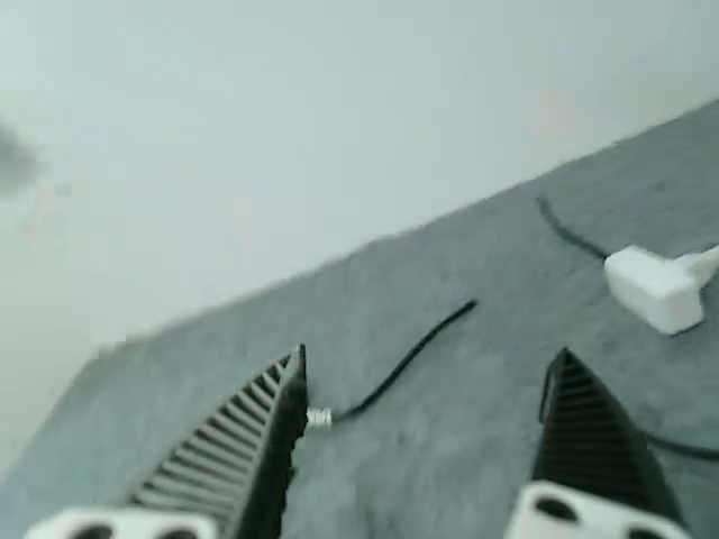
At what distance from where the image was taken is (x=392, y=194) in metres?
0.46

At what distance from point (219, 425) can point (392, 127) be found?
1.199ft

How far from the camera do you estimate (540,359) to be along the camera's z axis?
285 millimetres

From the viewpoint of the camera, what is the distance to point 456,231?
1.422ft

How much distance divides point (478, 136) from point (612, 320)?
20.4 centimetres

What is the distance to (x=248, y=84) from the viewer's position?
40.6 cm

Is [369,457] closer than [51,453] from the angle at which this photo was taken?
Yes

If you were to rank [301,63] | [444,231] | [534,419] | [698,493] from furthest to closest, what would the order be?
[444,231]
[301,63]
[534,419]
[698,493]

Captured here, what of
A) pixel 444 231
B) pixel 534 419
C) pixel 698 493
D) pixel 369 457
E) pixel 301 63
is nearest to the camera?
pixel 698 493

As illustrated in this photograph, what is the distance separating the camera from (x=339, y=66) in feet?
1.31

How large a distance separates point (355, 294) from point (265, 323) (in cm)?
9.3

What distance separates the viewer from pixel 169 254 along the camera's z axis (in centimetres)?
49.2

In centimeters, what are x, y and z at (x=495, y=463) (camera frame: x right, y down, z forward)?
(6.8, 9.4, 24.9)

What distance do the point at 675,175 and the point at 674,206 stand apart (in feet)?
0.12

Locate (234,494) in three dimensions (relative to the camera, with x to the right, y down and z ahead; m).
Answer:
(-0.019, 0.034, 0.078)

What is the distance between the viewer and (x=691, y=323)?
252mm

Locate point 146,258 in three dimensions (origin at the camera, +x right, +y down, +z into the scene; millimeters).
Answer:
(-205, -12, 494)

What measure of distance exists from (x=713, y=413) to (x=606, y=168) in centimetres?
23.5

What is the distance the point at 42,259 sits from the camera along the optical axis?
1.627 ft

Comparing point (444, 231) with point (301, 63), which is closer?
point (301, 63)

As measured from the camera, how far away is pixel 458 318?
1.127 ft

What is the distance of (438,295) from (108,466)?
0.954ft

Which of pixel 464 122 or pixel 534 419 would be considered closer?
pixel 534 419
